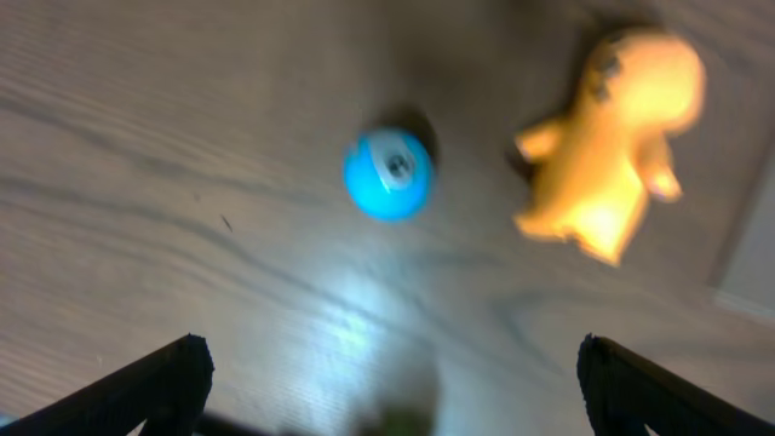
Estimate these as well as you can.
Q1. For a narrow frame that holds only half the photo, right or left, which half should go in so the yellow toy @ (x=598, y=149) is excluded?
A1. left

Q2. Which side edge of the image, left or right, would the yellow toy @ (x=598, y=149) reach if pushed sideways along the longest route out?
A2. left

